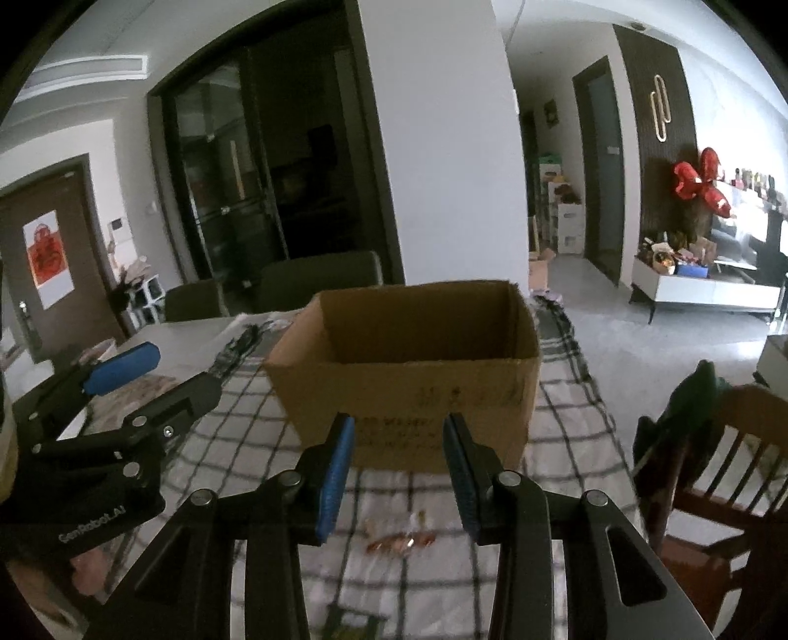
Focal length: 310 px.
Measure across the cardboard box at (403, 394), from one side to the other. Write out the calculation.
Physical size ~ 20.5 cm
Edge pixels: (397, 285), (408, 470)
Size in pixels = sqrt((408 - 397)**2 + (470 - 285)**2) = 185 px
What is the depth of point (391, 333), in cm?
37.6
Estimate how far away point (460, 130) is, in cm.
105.4
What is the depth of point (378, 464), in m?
0.303
